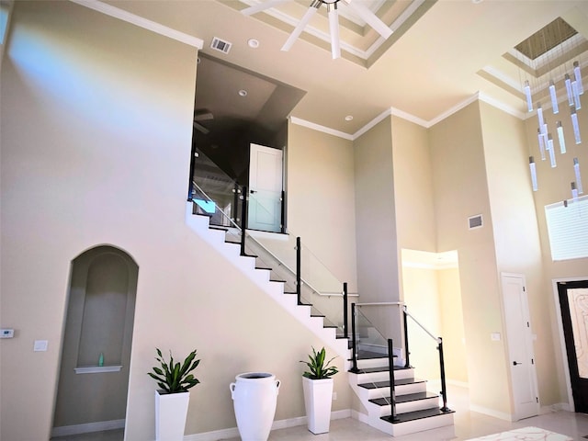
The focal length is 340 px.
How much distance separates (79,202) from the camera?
421 cm

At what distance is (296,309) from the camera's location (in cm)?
513

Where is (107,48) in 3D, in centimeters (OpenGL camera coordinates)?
(-258, 239, -474)

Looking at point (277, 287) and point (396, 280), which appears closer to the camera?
point (277, 287)

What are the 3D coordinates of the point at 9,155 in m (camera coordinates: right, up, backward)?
(-3.30, 0.75, -3.97)

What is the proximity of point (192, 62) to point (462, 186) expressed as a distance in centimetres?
525

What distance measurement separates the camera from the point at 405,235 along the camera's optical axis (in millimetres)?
6547

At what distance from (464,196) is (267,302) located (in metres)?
4.24

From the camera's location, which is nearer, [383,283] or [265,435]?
[265,435]

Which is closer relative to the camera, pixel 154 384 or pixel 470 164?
pixel 154 384

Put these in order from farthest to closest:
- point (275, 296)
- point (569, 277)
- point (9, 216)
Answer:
point (569, 277) → point (275, 296) → point (9, 216)

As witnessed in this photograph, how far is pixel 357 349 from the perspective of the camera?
5.80m

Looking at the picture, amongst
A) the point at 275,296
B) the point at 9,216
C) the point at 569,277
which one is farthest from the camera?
the point at 569,277

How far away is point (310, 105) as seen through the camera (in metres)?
6.96

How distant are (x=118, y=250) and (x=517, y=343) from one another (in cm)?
649

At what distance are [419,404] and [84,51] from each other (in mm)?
6773

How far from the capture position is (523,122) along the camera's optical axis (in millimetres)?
7031

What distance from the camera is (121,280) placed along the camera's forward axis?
5242mm

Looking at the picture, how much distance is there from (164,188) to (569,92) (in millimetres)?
5223

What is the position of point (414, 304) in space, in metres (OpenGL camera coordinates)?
(2.69, -1.87, -7.62)

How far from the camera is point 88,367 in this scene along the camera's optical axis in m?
4.79

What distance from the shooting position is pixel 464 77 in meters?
6.04

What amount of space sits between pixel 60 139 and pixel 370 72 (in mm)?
4799
